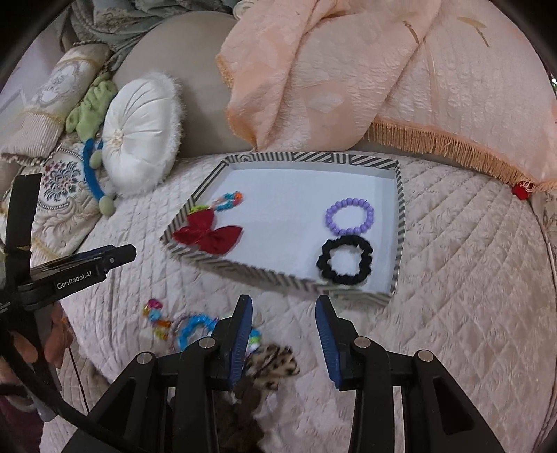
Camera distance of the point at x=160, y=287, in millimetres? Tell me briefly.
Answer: The distance from the camera to the point at x=160, y=287 is 289 millimetres.
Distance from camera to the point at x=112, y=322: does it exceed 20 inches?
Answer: no
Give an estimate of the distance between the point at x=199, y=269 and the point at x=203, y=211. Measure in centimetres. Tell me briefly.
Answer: From the point at x=199, y=269 to the point at x=203, y=211 it is 10.3 centimetres.
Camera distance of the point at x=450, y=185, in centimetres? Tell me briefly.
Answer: The camera is separated from the point at x=450, y=185 by 27.1 centimetres.
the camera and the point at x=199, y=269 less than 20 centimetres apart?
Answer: no
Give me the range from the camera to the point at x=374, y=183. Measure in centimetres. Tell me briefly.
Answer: The point at x=374, y=183 sits 30.9 centimetres from the camera.
